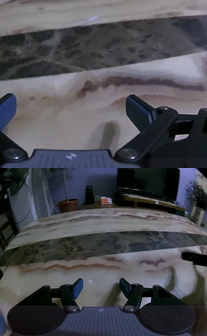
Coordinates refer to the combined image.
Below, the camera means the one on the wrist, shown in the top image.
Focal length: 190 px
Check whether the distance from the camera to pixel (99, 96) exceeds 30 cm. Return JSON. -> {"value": false}
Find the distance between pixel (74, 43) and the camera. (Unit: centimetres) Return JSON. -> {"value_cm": 26.5}
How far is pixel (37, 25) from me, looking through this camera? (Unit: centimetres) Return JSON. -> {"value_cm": 29.5}
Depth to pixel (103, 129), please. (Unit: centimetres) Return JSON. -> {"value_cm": 17.7}
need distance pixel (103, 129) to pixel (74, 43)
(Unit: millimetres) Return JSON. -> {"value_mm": 138}
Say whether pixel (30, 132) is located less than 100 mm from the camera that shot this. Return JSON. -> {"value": false}
